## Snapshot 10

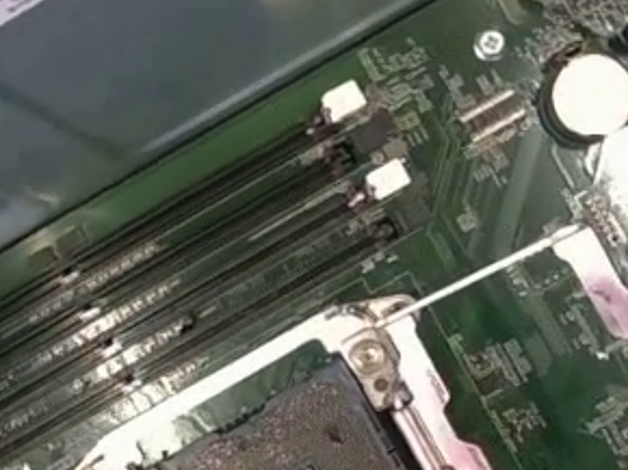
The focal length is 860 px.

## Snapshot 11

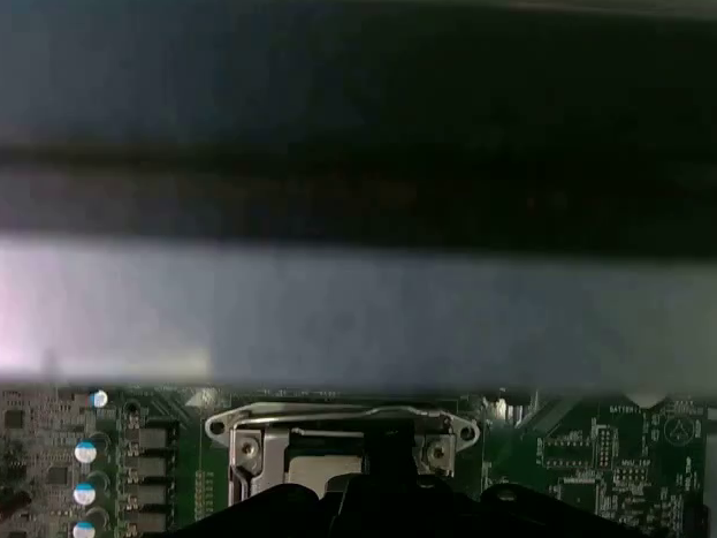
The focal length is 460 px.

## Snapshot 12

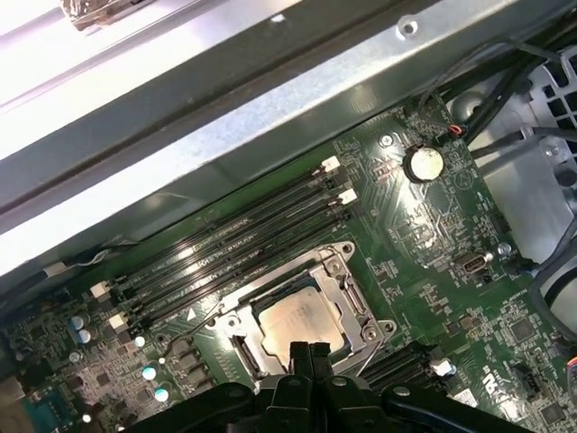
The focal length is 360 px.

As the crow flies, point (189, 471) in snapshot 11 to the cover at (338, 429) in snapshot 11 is 58 millimetres.
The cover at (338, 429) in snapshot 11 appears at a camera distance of 168 millimetres.
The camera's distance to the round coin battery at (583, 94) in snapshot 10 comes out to 208 millimetres.
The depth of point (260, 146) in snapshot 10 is 212 millimetres.
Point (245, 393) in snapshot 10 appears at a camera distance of 211 millimetres.
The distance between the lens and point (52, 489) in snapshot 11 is 166 millimetres.
